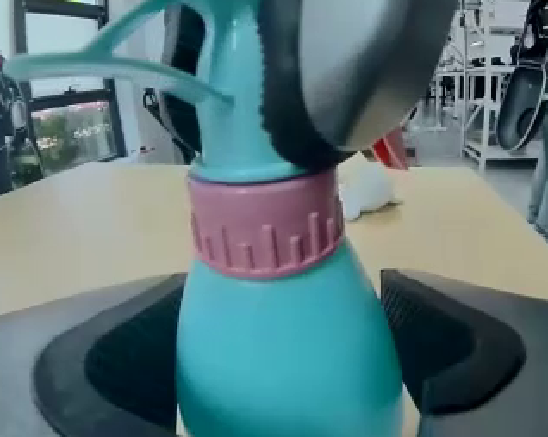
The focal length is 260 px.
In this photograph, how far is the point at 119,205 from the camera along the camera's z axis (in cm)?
44.0

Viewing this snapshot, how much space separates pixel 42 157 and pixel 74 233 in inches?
85.44

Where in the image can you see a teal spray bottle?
[288, 379]

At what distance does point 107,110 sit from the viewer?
2209 mm

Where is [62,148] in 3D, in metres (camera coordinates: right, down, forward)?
(-1.881, -0.510, 1.895)

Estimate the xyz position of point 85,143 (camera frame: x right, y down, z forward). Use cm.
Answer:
(-180.9, -61.9, 210.3)

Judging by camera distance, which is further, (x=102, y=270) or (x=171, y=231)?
(x=171, y=231)

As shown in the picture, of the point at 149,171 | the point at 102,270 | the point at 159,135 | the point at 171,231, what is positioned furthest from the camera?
the point at 159,135

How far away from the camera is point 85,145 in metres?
2.108

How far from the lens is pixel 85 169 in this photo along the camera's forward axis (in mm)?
663

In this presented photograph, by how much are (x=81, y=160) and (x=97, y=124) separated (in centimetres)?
38.6

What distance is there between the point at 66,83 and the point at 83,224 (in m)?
2.288

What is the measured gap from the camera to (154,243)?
335 millimetres

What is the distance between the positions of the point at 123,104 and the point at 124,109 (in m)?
0.056

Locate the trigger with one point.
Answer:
[112,54]

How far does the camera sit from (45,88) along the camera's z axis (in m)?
1.548

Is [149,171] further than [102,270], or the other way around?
[149,171]

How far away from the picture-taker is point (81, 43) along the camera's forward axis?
1.691 meters

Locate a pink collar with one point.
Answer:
(262,226)

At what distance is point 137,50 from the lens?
74.38 inches
